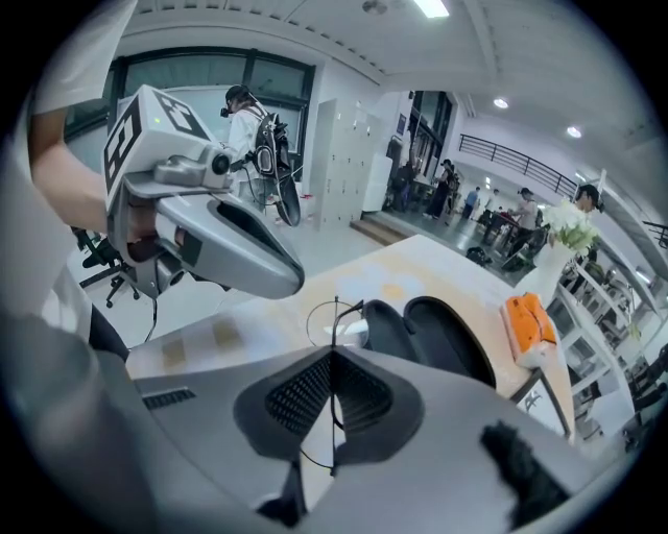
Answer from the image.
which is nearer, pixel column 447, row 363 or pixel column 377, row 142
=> pixel column 447, row 363
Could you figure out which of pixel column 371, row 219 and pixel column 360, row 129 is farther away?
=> pixel column 371, row 219
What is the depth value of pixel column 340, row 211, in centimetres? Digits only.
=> 239
